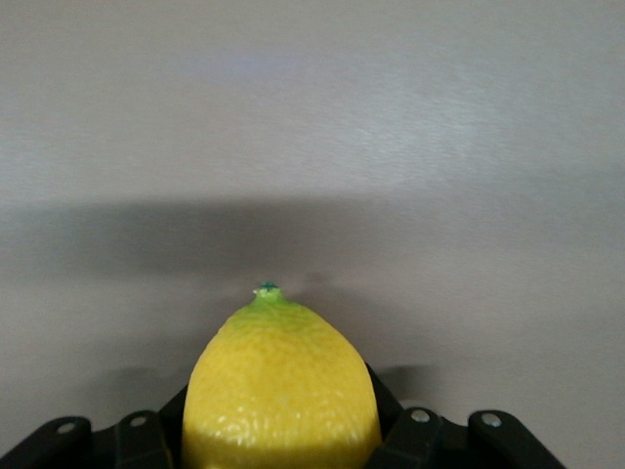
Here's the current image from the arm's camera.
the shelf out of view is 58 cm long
What's the z-distance of the yellow lemon near (280, 390) from the camera?
Answer:
9.9 cm.
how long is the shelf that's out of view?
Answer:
58 cm
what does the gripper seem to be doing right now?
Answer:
gripping a lemon
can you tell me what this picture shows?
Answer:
a yellow lemon sits between two black gripper fingers in front of a plain grey surface.
Estimate how far the yellow lemon near (280, 390) lies from pixel (52, 68) in the physical scene.
Answer:
13.9 cm.
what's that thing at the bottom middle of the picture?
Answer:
it's a yellow lemon with a greenish tip.
